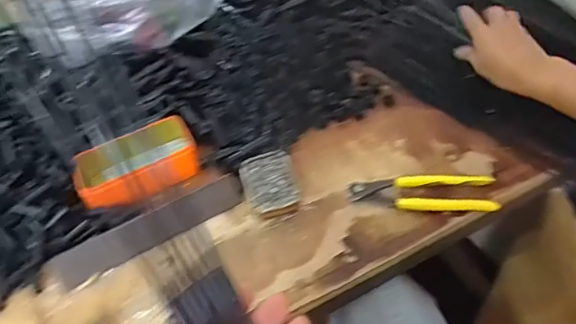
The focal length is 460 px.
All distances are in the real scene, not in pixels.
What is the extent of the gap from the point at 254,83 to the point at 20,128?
306 millimetres

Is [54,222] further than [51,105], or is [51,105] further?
[51,105]

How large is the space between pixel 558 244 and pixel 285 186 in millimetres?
354

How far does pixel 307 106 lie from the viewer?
25.15 inches

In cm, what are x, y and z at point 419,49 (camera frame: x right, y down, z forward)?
(19.5, -16.7, 68.1)

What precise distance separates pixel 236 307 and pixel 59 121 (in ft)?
1.517

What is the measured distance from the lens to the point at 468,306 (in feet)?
3.613

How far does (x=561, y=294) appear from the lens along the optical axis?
57.5cm

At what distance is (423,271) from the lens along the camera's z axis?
1.147 metres

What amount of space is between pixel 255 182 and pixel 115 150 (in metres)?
0.186

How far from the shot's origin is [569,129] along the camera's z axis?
530 mm

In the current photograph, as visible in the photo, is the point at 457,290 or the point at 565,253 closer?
the point at 565,253

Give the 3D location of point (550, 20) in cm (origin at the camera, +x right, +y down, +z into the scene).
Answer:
(36.4, -19.7, 63.6)

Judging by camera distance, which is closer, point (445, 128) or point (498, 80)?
point (498, 80)

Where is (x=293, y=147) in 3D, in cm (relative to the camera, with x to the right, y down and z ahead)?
(0.7, -1.9, 61.6)

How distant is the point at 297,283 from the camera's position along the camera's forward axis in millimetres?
480

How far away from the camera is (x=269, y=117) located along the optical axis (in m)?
0.624

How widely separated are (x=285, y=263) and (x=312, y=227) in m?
0.056

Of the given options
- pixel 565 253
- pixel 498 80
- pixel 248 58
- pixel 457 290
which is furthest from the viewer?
pixel 457 290

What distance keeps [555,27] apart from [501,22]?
0.131 meters

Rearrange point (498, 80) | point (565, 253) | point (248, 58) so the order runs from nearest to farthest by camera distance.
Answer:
point (498, 80) < point (565, 253) < point (248, 58)

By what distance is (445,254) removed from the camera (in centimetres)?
113.1

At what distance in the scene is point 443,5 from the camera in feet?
2.202
